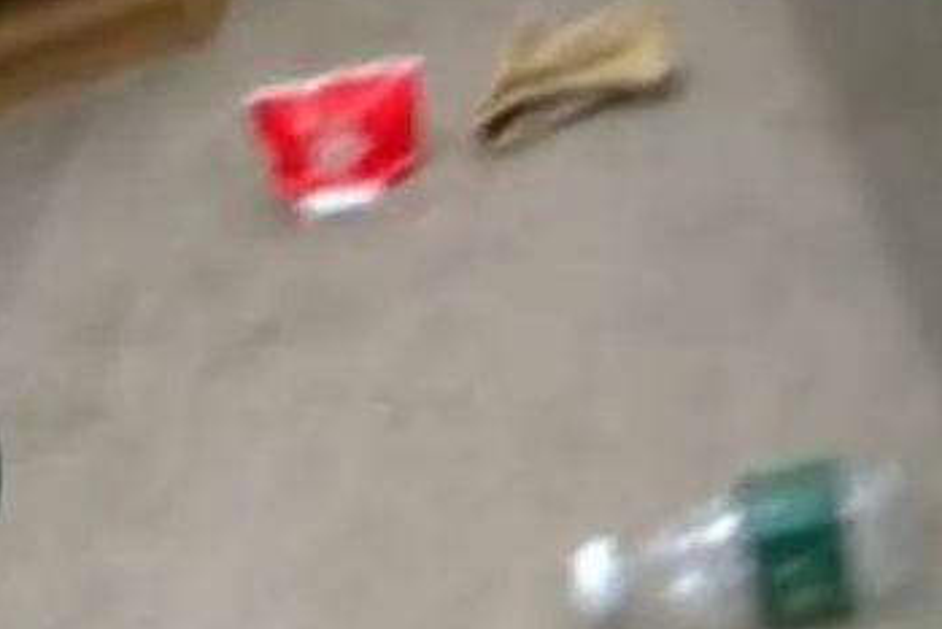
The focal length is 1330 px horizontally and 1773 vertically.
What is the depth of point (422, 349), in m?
1.02
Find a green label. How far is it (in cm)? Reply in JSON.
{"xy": [792, 506], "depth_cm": 69.5}
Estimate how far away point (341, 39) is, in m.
1.54
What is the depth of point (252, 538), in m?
0.92
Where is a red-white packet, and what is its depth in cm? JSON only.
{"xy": [341, 133], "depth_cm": 123.4}
